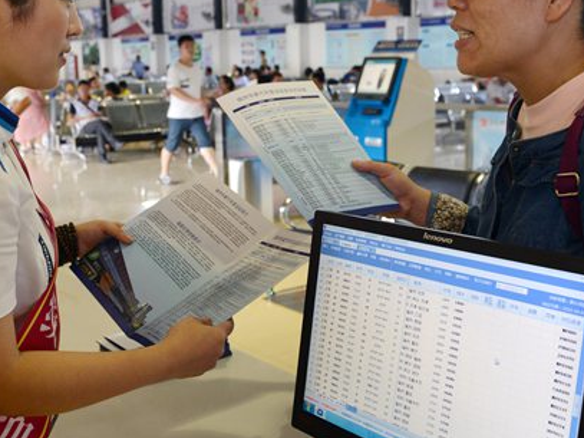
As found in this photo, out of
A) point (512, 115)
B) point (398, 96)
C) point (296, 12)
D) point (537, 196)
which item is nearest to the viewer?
point (537, 196)

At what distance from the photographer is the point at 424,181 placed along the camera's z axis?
3.44 metres

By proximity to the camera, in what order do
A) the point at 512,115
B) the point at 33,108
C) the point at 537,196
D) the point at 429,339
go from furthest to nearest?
1. the point at 33,108
2. the point at 512,115
3. the point at 537,196
4. the point at 429,339

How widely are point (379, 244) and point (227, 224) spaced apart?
0.43 meters

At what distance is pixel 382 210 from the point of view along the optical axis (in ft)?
5.10

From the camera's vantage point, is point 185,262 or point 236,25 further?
point 236,25

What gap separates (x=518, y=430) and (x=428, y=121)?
6084 mm

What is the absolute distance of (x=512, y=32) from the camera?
1184 millimetres

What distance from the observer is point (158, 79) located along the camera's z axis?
66.1 feet

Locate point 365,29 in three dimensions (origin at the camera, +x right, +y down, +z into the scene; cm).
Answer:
(153, -397, 1756)

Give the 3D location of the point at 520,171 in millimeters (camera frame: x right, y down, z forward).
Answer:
(334, -69, 1232)

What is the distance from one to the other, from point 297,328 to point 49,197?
505cm

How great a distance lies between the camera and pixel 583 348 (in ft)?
2.78

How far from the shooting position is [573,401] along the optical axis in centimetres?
86

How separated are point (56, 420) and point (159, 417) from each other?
0.60 ft

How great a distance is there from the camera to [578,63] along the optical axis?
3.97ft

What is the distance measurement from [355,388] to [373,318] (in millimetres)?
101

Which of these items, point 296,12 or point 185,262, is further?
point 296,12

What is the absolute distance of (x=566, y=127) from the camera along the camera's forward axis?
1139 millimetres

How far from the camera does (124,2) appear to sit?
83.3ft

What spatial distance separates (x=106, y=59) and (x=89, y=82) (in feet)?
44.1

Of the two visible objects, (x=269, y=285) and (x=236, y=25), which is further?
(x=236, y=25)

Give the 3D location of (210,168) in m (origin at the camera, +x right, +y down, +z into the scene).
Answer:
(-0.94, -0.58, 9.61)
